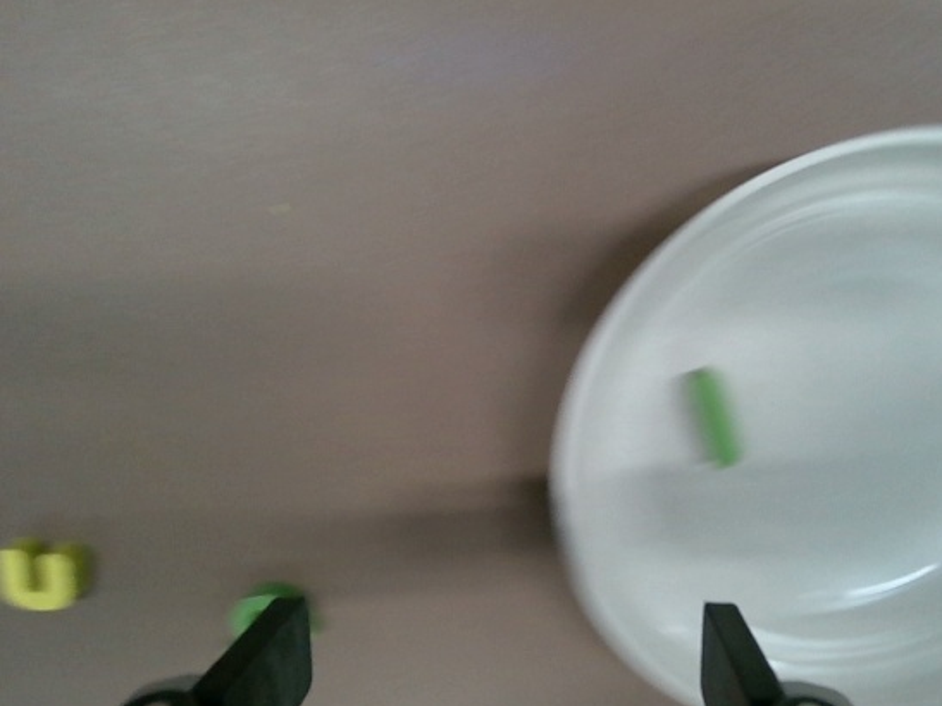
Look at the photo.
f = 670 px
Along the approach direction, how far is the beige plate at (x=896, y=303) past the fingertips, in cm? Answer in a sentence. Depth-wise, along the approach, the beige plate at (x=896, y=303) lies in front of the fingers by 4.8 cm.
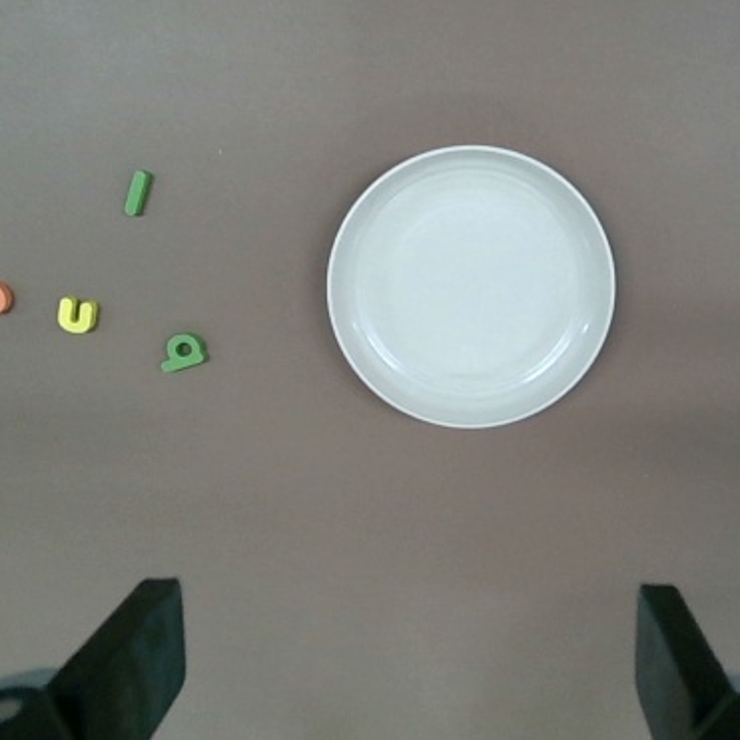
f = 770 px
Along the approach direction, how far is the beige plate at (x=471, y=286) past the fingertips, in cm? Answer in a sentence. Depth-wise, along the approach, the beige plate at (x=471, y=286) lies in front of the fingers by 39.5 cm.
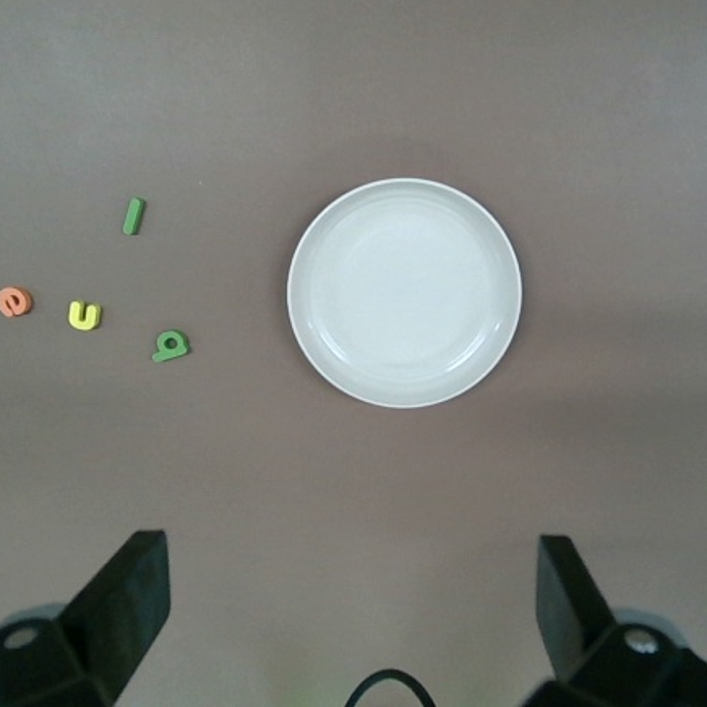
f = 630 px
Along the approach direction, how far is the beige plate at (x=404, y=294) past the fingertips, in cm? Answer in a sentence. Depth-wise, along the approach, the beige plate at (x=404, y=294) lies in front of the fingers by 39.5 cm.
